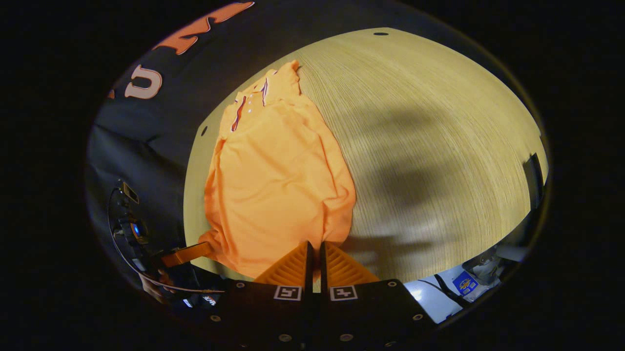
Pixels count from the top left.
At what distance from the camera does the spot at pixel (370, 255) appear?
13.6 cm.
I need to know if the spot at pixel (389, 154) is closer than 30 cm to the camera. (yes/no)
Yes.
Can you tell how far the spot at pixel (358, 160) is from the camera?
17.2 cm.
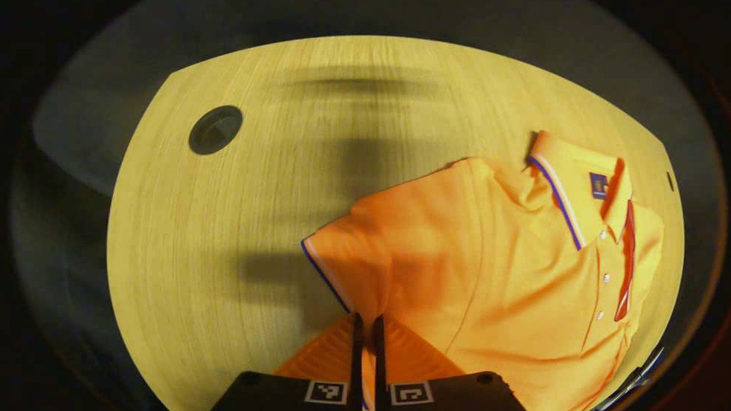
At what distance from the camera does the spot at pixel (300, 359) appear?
8.1 cm.
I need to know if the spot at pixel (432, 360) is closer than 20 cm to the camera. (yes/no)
Yes.
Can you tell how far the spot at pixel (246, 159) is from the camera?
16.0 cm.
